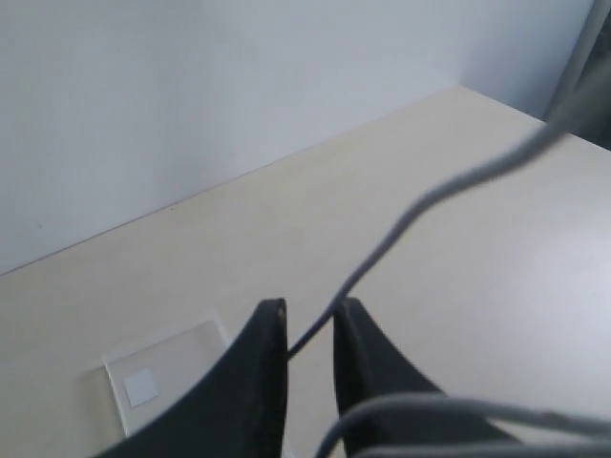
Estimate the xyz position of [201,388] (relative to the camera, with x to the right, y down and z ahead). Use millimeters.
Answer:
(-17, 30, 77)

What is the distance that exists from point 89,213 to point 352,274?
314 millimetres

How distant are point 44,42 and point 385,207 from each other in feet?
1.434

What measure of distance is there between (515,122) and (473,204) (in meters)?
0.288

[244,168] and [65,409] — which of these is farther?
[244,168]

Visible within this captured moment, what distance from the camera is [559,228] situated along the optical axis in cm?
63.7

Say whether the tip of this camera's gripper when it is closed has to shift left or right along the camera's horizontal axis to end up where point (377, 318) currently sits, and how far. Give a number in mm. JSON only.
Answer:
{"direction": "right", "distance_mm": 77}

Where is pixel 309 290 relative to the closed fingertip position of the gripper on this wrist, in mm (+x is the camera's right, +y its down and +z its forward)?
(5, 62, 408)

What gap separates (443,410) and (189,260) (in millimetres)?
509

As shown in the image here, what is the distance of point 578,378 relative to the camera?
462 mm

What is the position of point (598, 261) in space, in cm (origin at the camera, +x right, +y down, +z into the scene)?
(36.7, 6.8, 59.2)

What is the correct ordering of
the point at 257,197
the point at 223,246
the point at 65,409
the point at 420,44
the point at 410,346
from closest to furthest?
the point at 65,409 → the point at 410,346 → the point at 223,246 → the point at 257,197 → the point at 420,44

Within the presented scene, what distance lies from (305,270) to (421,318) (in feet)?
0.456

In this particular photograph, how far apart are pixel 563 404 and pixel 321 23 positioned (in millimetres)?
515

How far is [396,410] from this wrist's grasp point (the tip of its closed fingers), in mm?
52

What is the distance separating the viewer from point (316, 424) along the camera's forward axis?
412 millimetres

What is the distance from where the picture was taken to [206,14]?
511 millimetres

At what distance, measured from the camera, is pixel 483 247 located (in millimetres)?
600

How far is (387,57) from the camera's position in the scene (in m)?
0.763

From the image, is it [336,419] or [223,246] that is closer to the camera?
[336,419]

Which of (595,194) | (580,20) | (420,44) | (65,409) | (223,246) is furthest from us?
(580,20)

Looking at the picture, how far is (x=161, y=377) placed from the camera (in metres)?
0.436

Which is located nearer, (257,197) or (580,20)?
(257,197)

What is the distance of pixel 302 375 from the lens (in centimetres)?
44.6

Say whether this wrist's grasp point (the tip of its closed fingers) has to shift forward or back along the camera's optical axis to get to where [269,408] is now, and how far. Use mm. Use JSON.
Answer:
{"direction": "back", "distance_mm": 38}

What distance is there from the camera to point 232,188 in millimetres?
663

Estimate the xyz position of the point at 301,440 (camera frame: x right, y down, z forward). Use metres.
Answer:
(-0.002, 0.197, 0.400)
